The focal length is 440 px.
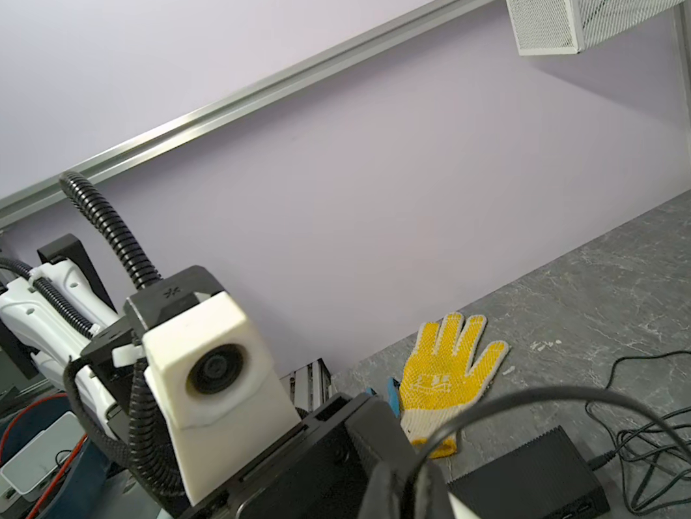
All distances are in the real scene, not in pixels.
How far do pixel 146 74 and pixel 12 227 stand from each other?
0.837 feet

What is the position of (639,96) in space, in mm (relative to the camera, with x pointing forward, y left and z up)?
(629, -468, 241)

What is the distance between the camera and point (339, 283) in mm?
692

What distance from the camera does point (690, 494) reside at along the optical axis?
12.26 inches

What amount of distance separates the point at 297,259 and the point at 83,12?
383mm

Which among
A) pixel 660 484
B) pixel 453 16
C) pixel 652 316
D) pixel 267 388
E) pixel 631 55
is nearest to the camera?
pixel 267 388

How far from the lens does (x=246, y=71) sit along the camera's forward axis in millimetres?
584

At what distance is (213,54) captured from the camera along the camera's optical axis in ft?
1.887

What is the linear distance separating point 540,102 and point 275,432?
1.995ft

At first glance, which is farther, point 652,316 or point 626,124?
point 626,124

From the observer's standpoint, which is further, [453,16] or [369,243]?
[369,243]

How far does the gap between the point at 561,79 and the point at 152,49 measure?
1.851 feet

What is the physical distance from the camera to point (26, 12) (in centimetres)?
55.2

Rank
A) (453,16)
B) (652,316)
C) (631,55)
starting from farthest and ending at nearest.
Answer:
(631,55), (453,16), (652,316)

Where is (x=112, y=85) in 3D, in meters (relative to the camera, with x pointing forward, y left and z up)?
(0.581, 0.284, 0.205)

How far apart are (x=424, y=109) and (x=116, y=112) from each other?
15.90 inches

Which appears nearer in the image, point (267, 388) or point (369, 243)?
point (267, 388)

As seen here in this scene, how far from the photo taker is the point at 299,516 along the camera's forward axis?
0.191m

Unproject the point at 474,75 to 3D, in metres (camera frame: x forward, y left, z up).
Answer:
(0.604, -0.189, 0.249)

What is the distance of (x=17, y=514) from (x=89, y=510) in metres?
0.124

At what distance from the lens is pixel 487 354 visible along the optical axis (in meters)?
0.541

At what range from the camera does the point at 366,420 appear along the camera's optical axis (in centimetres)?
19.1

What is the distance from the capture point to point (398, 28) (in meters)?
0.561
